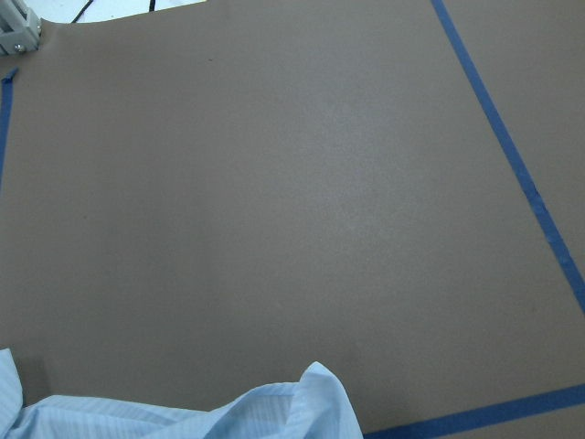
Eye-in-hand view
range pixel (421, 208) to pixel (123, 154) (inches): 9
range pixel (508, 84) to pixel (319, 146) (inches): 6
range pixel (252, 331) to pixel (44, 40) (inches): 13
